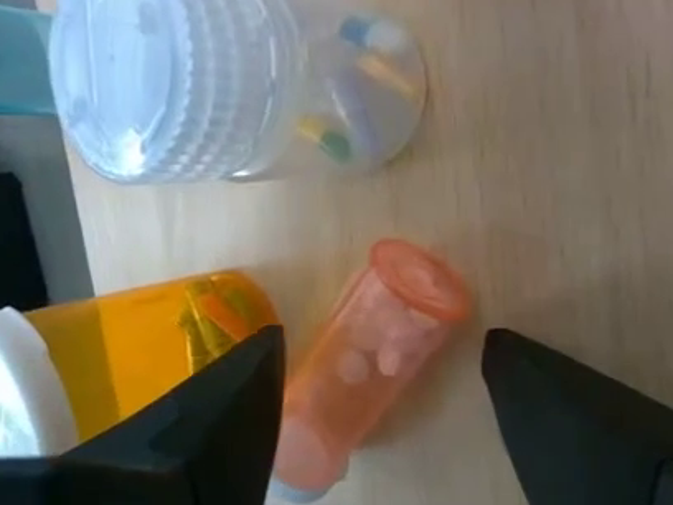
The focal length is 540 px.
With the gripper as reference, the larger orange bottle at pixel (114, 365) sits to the left.
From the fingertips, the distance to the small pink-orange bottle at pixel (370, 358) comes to 0.5 centimetres.
